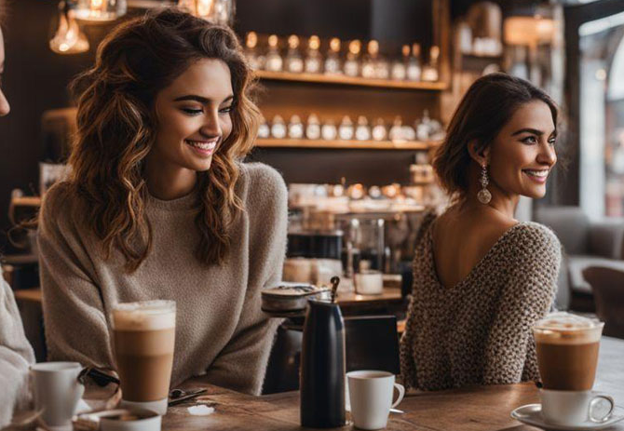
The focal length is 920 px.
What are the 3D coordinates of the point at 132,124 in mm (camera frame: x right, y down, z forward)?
(-444, -226, 2277)

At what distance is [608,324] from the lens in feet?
18.3

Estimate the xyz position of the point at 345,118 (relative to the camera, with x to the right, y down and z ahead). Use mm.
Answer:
(296, -872, 8370)

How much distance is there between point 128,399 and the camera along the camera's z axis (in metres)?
1.63

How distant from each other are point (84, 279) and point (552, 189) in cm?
738

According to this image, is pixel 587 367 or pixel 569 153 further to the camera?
pixel 569 153

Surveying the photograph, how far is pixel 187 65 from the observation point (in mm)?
2267

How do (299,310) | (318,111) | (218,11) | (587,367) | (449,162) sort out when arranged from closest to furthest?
(587,367)
(299,310)
(449,162)
(218,11)
(318,111)

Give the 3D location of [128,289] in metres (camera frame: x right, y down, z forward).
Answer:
(-0.45, 0.18, 2.24)

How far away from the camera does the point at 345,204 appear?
7.44m

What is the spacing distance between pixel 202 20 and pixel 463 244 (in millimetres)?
885

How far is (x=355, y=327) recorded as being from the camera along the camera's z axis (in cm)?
237

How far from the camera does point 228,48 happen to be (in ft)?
7.74

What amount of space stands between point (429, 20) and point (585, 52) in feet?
4.94

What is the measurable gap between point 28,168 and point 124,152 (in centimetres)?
530

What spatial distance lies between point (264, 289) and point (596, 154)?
7342 mm

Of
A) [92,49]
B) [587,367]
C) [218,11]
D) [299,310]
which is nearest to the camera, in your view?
[587,367]

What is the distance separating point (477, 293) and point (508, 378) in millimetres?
247

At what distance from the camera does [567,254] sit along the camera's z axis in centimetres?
861

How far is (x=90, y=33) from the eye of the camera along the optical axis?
7.21m

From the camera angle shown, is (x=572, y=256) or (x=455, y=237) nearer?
(x=455, y=237)

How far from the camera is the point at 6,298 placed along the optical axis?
1780 mm

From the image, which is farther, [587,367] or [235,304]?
[235,304]
